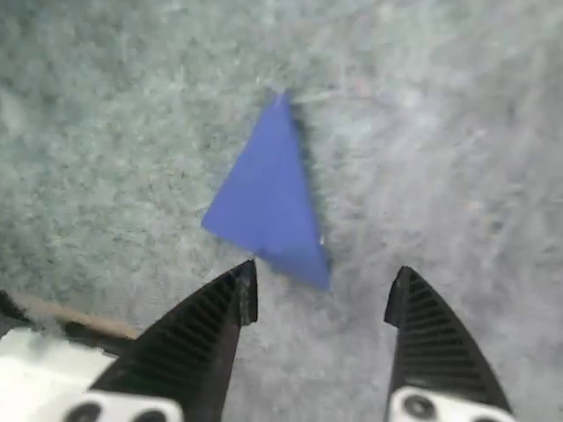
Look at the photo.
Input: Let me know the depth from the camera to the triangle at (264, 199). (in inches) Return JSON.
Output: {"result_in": 5.0}
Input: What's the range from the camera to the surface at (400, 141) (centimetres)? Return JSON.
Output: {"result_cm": 11.8}
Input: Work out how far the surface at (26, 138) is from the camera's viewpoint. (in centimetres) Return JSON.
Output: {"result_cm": 12.5}
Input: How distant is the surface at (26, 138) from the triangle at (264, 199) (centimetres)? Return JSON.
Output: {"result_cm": 7.6}
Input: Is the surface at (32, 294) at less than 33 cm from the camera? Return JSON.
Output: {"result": true}
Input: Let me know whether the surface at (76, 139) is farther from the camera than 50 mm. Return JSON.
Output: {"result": true}
